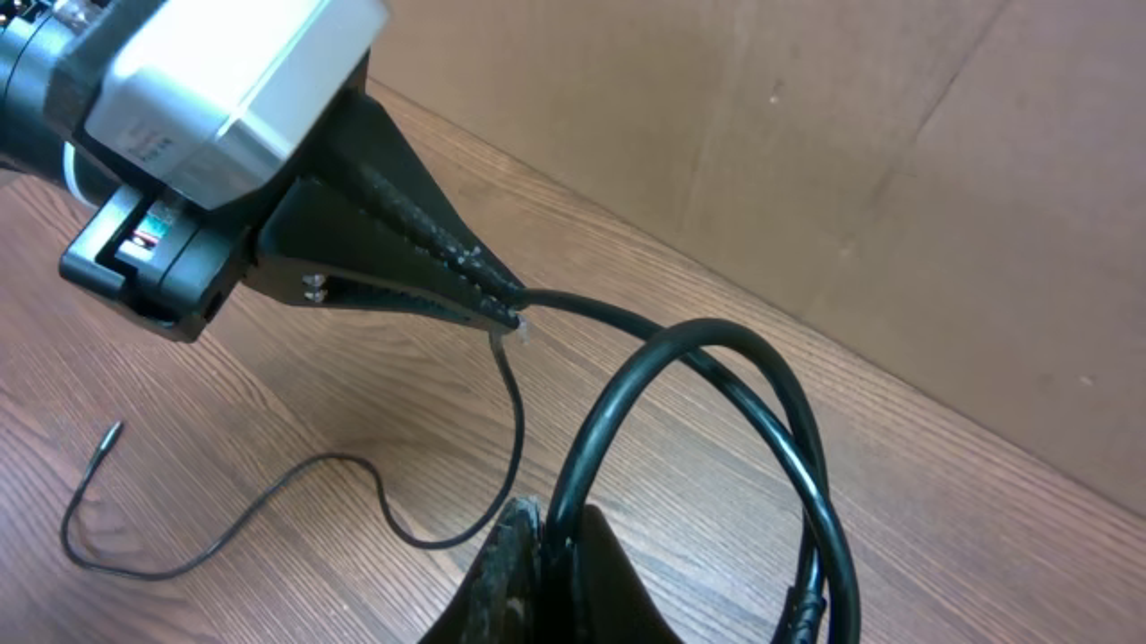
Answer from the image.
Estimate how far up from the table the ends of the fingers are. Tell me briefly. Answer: The drop is 419mm.
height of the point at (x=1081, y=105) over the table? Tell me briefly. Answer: It's 296mm up.
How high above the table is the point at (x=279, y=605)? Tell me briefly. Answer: Its height is 0mm.
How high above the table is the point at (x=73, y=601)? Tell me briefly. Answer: It's 0mm up.
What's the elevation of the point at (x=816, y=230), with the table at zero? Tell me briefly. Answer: It's 121mm up.
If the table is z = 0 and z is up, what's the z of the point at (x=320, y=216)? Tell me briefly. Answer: It's 407mm up.
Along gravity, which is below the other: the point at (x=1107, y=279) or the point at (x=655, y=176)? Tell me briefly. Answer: The point at (x=655, y=176) is lower.
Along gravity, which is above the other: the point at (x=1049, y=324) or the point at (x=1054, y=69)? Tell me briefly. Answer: The point at (x=1054, y=69) is higher.
